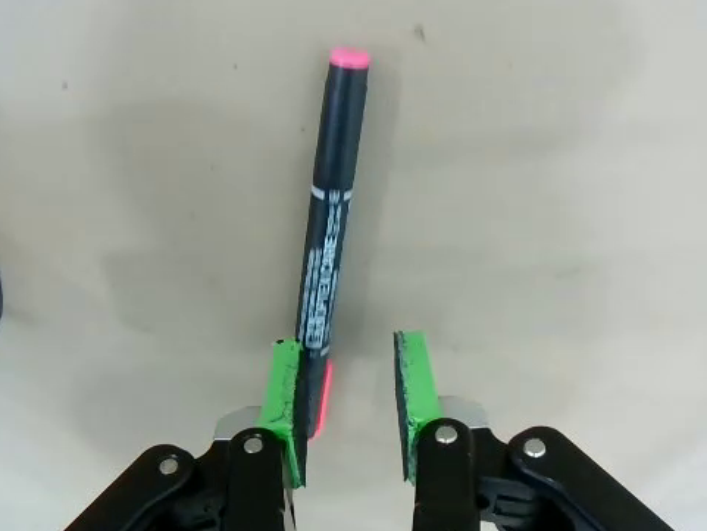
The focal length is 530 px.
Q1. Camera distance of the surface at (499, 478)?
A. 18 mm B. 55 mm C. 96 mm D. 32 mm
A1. C. 96 mm

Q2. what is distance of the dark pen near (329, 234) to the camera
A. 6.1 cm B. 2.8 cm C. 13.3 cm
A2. C. 13.3 cm

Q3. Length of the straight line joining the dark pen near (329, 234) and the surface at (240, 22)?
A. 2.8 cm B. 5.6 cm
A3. B. 5.6 cm

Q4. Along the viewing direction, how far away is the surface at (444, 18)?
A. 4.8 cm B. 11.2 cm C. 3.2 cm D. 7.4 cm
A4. B. 11.2 cm

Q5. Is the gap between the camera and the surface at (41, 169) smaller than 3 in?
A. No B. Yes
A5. A. No

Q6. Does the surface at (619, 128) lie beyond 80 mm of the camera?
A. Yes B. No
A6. A. Yes

